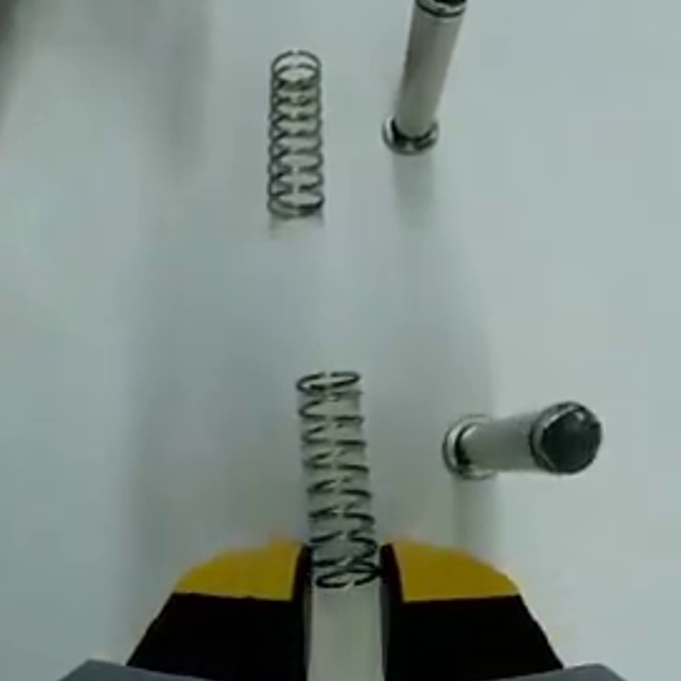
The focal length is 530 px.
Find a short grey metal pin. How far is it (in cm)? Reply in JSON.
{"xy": [554, 438], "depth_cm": 7.5}
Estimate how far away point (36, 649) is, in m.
0.11
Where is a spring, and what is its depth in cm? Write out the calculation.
Position in the image: (343, 539)
Edge pixels: (307, 482), (367, 476)
Apparent size = √((367 − 307)² + (482 − 476)²) = 60 px
Real size ≈ 1.5 cm
Depth = focal length × real size / apparent size = 530 × 1.5 / 60 = 13.2 cm
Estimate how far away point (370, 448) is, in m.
0.13
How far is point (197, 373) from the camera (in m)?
0.14
